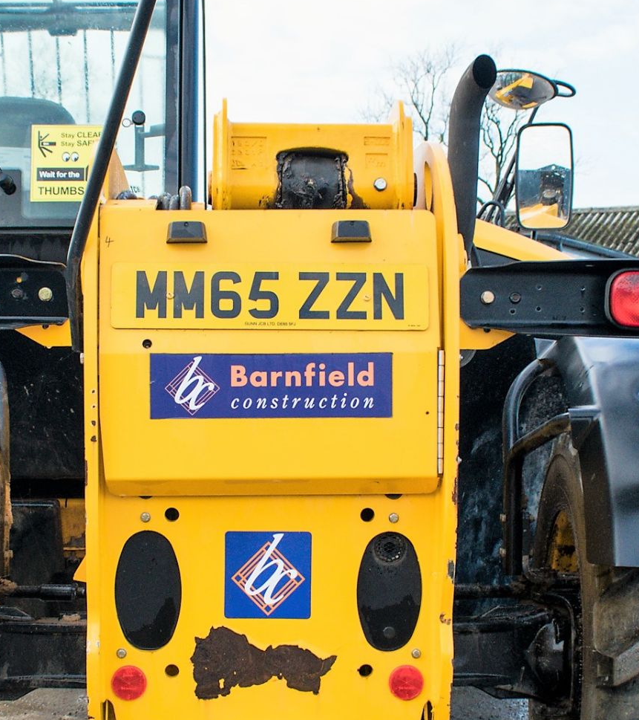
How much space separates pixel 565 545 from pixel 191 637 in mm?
1118

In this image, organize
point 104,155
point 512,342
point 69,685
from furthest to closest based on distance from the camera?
point 512,342 → point 69,685 → point 104,155

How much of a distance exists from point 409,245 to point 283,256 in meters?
0.26

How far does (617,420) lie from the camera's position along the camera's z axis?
2.53m

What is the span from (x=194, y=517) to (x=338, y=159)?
99 cm

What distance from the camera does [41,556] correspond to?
3.82 m

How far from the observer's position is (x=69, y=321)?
255 cm

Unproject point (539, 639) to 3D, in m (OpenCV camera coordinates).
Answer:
(0.53, 0.67, 2.89)

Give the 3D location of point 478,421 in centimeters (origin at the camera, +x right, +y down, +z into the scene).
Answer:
(50, 20, 386)

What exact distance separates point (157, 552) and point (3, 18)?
2439mm

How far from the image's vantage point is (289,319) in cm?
246

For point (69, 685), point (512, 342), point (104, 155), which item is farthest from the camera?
point (512, 342)

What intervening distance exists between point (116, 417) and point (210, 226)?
0.44 meters

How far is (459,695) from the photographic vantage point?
5138 millimetres

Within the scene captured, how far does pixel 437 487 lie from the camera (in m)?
2.51

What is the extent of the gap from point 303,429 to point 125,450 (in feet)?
1.20

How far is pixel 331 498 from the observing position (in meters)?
2.51

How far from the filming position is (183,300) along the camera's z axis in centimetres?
245

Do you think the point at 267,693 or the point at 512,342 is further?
the point at 512,342

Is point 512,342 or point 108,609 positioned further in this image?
point 512,342

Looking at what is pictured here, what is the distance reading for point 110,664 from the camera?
8.12 ft

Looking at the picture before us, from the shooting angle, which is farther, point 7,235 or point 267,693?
point 7,235

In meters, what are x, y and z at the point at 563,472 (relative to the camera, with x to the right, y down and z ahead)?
(0.56, 0.26, 2.81)
